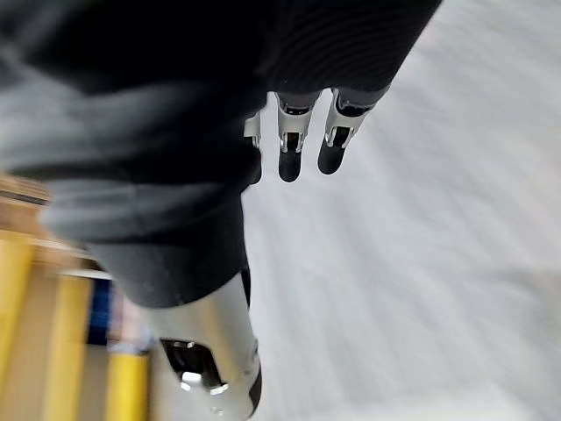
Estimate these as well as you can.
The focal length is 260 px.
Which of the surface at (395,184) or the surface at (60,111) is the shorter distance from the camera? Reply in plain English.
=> From the camera's viewpoint, the closer of the surface at (395,184) and the surface at (60,111) is the surface at (60,111).
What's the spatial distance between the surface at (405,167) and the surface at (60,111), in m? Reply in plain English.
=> Between the surface at (405,167) and the surface at (60,111), the distance is 0.647 m.
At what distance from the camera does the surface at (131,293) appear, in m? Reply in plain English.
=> The estimated depth of the surface at (131,293) from the camera is 0.062 m.
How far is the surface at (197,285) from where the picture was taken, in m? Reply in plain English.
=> From where the picture was taken, the surface at (197,285) is about 0.062 m away.
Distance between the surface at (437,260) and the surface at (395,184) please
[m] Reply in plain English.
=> Taking depth into account, the surface at (437,260) and the surface at (395,184) are 0.189 m apart.
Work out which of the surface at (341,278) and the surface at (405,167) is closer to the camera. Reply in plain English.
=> In the comparison between the surface at (341,278) and the surface at (405,167), the closer to the camera is the surface at (405,167).
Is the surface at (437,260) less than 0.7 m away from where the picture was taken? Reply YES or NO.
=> YES
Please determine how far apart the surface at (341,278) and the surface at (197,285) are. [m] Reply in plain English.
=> The actual distance between the surface at (341,278) and the surface at (197,285) is close to 0.680 m.
